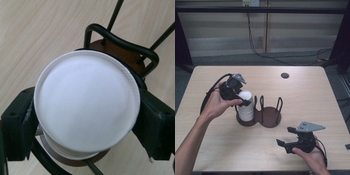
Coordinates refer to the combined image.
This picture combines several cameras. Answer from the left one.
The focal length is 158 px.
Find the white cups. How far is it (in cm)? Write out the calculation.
Location: (86, 106)
Opposite edges: (68, 53), (106, 150)
Size in pixels = sqrt((106 - 68)**2 + (150 - 53)**2) = 104 px
True size ~ 5.2 cm
Distance = focal length * true size / size in pixels = 158 * 5.2 / 104 = 7.9 cm
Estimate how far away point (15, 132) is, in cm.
6.9
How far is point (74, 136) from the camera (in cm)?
7.4
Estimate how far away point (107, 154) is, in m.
0.215
